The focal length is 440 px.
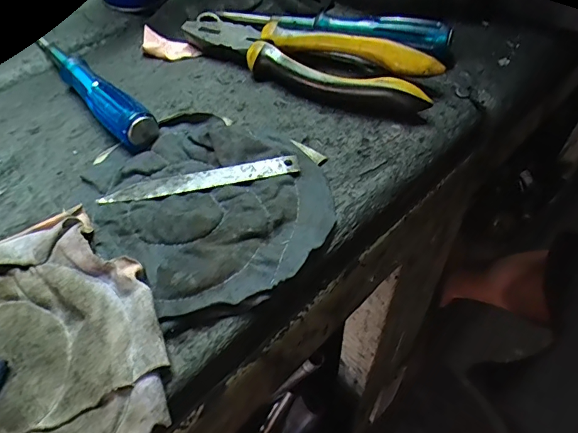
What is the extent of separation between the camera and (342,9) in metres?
0.394

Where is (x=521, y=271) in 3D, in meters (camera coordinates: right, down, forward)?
(0.326, 0.077, 0.621)

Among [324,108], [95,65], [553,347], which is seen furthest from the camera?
[553,347]

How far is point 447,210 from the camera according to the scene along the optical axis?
0.368 meters

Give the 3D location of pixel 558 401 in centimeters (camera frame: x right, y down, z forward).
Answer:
(31.8, 21.8, 52.3)

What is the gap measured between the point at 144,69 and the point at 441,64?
0.229m

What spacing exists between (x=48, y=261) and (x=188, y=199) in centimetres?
8.2

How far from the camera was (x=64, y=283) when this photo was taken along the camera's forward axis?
0.225 meters

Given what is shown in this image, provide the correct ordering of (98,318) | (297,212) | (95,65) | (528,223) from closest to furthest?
(98,318) → (297,212) → (95,65) → (528,223)

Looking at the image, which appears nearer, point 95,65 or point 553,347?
point 95,65

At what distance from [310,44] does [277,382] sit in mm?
242

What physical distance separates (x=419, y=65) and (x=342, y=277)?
0.156 metres

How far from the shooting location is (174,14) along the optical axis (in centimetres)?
38.8

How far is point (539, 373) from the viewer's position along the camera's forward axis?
527mm

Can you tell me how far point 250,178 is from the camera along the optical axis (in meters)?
0.270

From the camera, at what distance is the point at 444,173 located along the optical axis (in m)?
0.312

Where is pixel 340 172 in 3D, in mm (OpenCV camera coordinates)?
(33, -27, 278)

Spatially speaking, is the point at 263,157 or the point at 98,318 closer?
the point at 98,318

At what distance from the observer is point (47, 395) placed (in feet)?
0.654

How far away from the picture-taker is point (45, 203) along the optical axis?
0.279 metres

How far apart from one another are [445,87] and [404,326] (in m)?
0.330

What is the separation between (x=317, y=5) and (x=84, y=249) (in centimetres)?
27.2

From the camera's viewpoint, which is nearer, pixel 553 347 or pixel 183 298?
pixel 183 298
